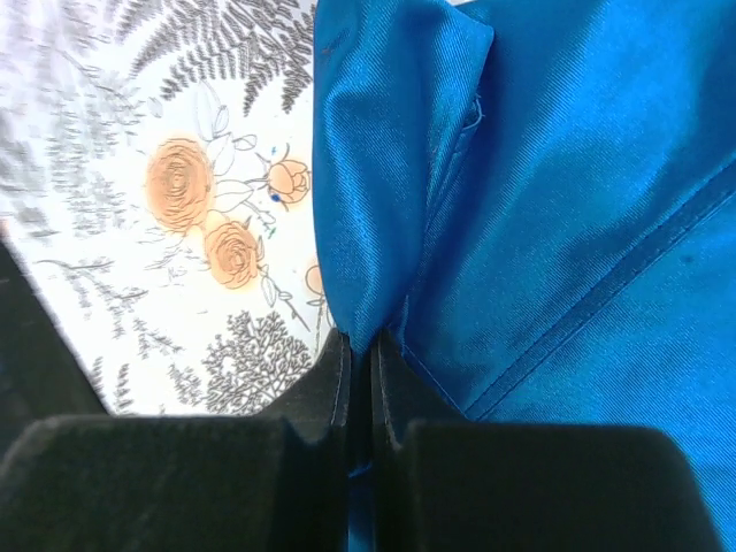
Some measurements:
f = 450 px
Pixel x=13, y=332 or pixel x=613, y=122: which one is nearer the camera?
Pixel x=613, y=122
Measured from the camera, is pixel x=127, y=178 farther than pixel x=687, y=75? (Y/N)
Y
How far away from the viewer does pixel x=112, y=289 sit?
8.6 inches
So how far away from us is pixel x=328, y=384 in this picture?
3.7 inches
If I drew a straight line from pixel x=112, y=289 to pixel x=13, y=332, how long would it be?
3.7 inches
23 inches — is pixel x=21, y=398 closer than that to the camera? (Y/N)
Y
